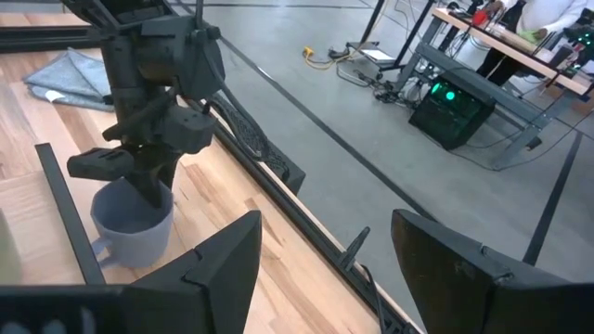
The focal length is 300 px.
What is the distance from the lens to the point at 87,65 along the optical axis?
623 millimetres

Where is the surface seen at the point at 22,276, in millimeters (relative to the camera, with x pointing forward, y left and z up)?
(230, 212, -83)

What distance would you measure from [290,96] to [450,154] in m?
1.419

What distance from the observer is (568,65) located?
2.135 metres

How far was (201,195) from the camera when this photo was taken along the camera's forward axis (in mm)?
509

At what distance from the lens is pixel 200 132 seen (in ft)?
1.090

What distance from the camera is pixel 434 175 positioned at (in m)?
2.229

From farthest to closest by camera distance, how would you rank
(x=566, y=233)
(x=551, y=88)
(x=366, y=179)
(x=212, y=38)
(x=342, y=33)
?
(x=342, y=33)
(x=551, y=88)
(x=566, y=233)
(x=366, y=179)
(x=212, y=38)

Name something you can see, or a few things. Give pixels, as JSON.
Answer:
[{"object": "slate blue mug", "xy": [135, 227]}]

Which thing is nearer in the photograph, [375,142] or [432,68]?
[375,142]

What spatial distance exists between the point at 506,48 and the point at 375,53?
1309 millimetres

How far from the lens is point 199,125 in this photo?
336 mm

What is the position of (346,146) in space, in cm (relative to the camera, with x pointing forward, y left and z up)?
(215.8, -34.9, 16.1)

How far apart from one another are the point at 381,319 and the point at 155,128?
0.394 meters

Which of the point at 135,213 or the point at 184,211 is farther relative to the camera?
the point at 184,211

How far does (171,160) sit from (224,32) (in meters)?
2.843

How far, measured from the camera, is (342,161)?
2.027 m

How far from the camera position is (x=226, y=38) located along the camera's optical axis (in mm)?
2778
